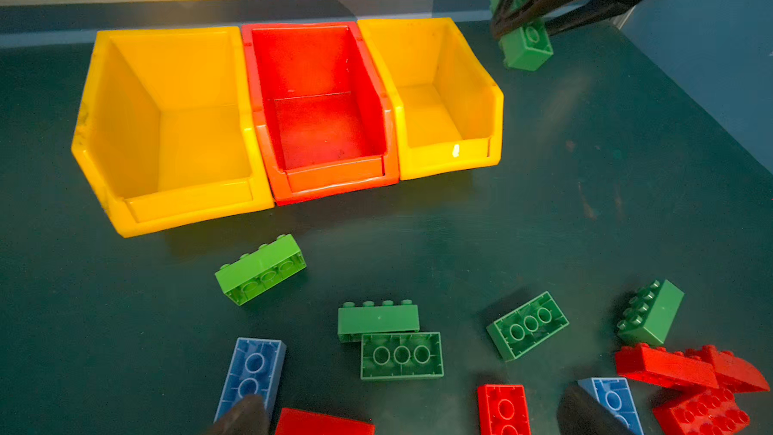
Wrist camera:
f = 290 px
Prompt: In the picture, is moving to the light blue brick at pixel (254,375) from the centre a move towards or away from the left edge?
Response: Towards

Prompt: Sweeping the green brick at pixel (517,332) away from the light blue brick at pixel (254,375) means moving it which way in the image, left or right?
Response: Right

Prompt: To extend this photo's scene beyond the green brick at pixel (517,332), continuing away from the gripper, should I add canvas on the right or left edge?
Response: Right

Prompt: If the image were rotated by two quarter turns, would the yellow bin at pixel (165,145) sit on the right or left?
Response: Right

